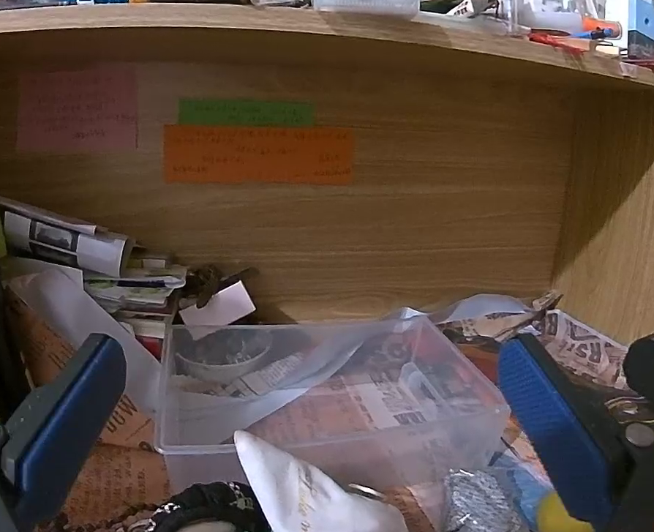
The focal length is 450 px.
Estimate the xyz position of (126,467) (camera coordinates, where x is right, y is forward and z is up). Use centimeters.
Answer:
(-15.9, 31.3, -16.8)

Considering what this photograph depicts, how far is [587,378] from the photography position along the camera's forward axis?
0.464m

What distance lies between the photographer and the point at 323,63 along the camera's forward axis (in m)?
0.419

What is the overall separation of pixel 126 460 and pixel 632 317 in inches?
21.63

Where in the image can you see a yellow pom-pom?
[562,517]

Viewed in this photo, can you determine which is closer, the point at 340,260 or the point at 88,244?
the point at 88,244

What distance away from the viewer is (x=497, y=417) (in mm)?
315

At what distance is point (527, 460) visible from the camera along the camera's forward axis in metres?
0.347

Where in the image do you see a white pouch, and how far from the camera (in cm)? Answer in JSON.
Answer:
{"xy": [320, 506], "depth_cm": 23.0}

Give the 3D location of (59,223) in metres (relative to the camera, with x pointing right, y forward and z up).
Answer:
(-0.218, 0.321, 0.029)

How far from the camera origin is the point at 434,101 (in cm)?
48.5

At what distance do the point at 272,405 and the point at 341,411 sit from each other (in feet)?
0.216

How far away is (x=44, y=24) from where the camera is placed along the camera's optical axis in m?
0.200

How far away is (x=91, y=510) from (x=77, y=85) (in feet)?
1.332

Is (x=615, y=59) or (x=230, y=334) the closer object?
(x=615, y=59)

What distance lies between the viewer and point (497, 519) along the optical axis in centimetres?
25.6

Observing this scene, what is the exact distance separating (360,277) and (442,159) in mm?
173

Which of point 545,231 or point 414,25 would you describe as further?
point 545,231

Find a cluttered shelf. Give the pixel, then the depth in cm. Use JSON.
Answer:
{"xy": [284, 31], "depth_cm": 23.6}

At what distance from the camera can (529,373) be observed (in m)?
0.097

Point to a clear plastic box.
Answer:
(459, 382)
